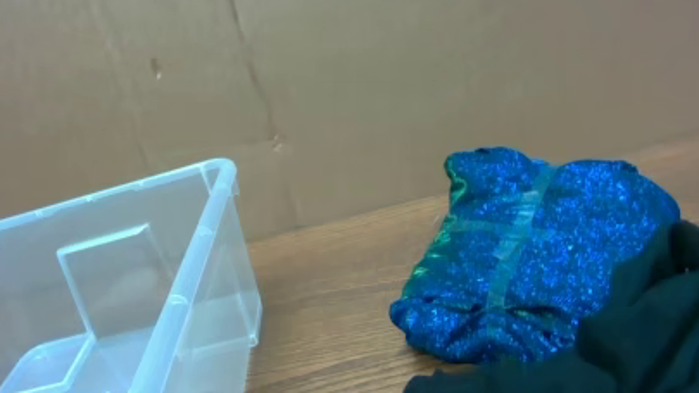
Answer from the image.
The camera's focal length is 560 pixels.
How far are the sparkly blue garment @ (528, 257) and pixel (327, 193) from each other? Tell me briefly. Estimated: 30.0 centimeters.
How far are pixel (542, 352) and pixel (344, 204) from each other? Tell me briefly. Estimated: 35.0 centimeters.
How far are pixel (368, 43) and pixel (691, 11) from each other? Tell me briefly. Estimated: 31.9 centimeters.
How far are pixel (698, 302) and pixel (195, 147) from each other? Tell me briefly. Estimated: 49.3 centimeters.
